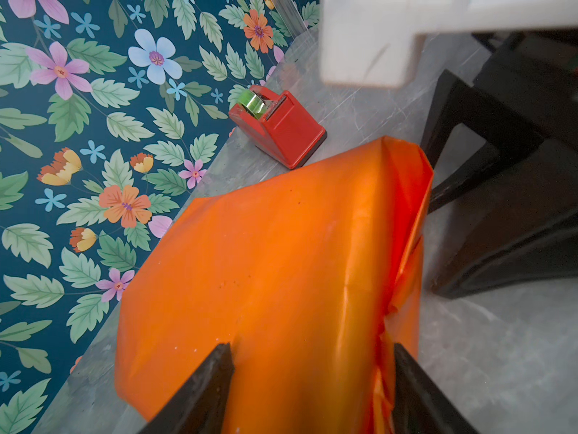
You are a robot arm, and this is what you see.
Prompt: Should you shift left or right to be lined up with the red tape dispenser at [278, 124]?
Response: Left, no doubt.

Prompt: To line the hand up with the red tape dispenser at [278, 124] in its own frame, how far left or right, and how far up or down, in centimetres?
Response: Shift 3.2 cm to the left and 5.6 cm up.

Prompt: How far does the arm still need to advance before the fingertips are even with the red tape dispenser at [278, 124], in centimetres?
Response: That'd be 21.6 cm.

